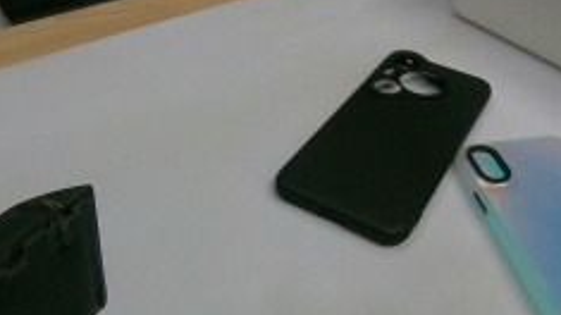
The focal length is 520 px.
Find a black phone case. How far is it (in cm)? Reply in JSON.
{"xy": [361, 175], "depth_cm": 27.9}
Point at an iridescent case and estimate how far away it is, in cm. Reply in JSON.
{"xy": [547, 206], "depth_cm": 27.4}
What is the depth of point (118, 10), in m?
0.457
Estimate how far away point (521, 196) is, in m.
0.276
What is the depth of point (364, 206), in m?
0.263
